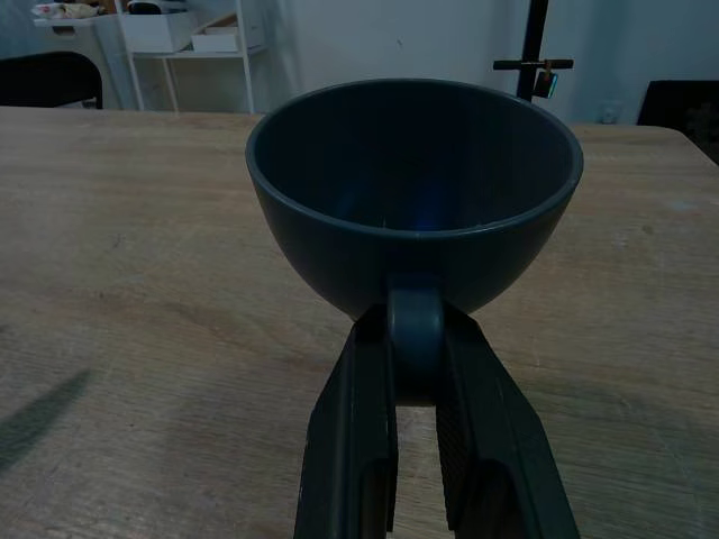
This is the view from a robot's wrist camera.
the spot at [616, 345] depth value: 20 centimetres
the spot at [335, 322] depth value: 22 centimetres
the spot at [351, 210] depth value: 17 centimetres
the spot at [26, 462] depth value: 16 centimetres
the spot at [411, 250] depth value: 9 centimetres
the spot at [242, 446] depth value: 16 centimetres
